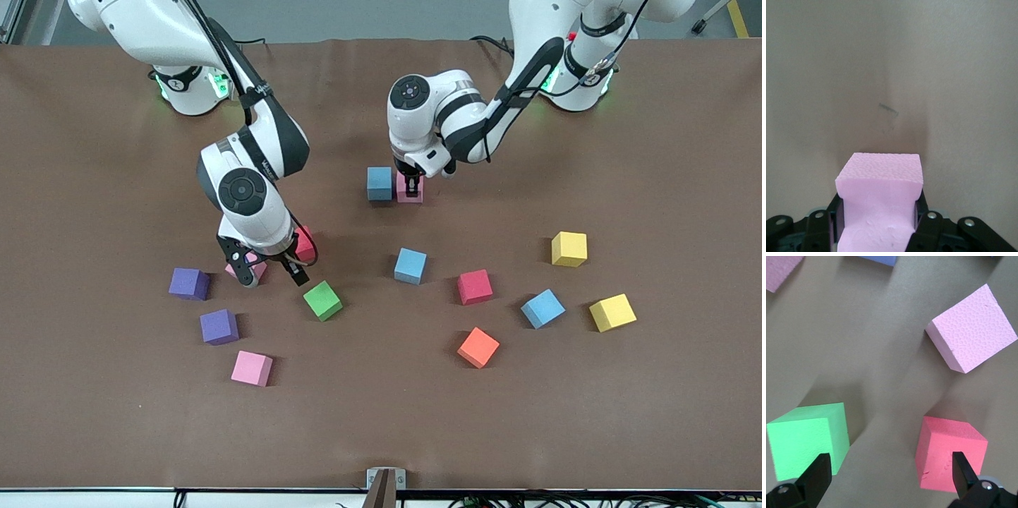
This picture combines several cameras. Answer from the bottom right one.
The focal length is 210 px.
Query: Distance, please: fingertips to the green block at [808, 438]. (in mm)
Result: About 90 mm straight-line.
